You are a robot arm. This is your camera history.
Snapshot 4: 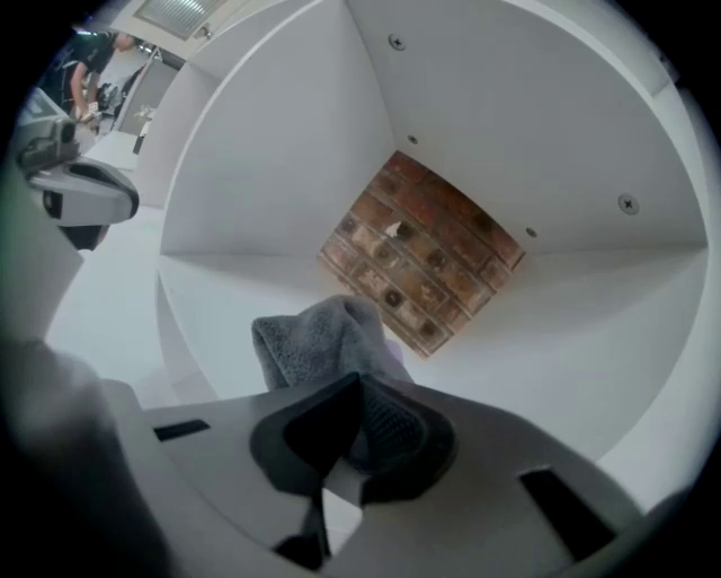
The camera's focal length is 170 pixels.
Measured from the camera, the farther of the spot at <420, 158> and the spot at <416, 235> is the spot at <416, 235>.
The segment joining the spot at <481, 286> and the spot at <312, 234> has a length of 32.2 cm.
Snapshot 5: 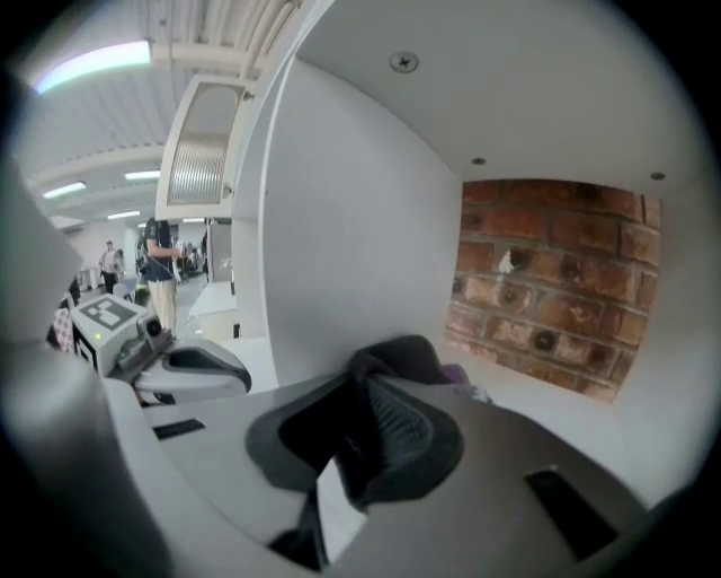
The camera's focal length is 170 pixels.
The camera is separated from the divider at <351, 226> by 9.3 cm.
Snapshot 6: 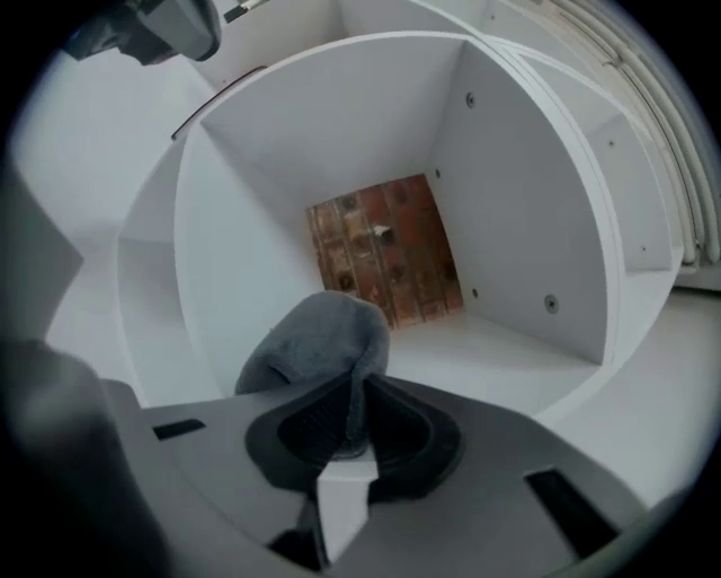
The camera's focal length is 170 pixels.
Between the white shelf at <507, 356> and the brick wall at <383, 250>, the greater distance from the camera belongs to the brick wall.
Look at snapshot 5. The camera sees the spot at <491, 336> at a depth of 25.2 cm.
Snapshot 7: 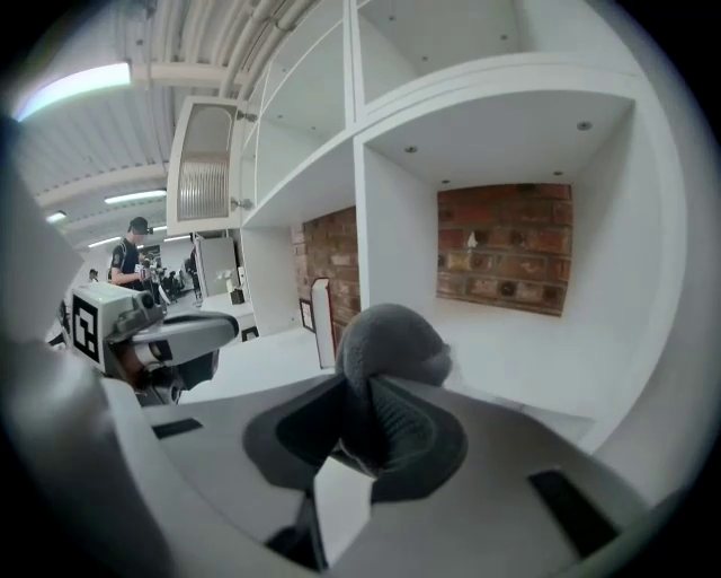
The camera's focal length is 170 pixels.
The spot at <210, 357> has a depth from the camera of 14.1 cm.
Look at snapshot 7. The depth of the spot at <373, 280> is 19.9 cm.
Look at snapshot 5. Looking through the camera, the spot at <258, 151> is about 15.6 cm away.
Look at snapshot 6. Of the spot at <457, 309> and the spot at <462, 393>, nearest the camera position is the spot at <462, 393>.
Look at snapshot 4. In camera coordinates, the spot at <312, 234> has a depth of 24.0 cm.
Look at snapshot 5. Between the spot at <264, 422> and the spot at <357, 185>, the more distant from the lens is the spot at <357, 185>.
